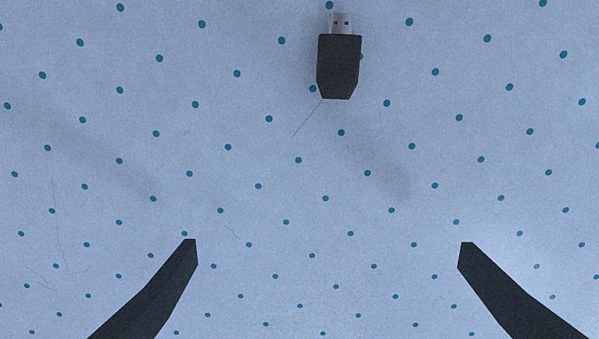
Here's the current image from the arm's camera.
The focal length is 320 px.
What's the approach-axis offset to the plug from the fingertips?
a. 0.9 inches
b. 0.5 inches
b. 0.5 inches
Fingertips to the spot at pixel (80, 171), what's the distance?
a. 10.4 inches
b. 4.2 inches
c. 6.6 inches
b. 4.2 inches
I'm aiming for the spot at pixel (216, 206): left or right from here?
a. right
b. left
b. left
